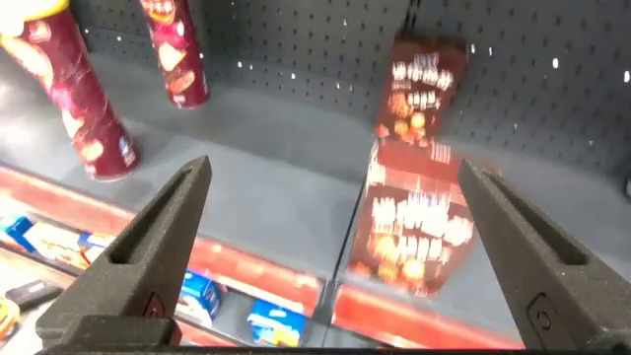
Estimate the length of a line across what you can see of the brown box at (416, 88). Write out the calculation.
Physical span ≈ 9.6 cm
Edge pixels: (384, 81), (452, 96)
Span in the image = sqrt((452 - 384)^2 + (96 - 81)^2) = 70 px
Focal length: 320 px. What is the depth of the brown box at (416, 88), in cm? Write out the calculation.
Depth = focal length * physical span / span in the image = 320 * 9.6 / 70 = 43.9 cm
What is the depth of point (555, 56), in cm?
41.5
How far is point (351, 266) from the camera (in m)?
0.33
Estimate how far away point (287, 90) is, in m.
0.56
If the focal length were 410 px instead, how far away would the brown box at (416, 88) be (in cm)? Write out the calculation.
Depth = focal length * physical span / span in the image = 410 * 9.6 / 70 = 56.2 cm
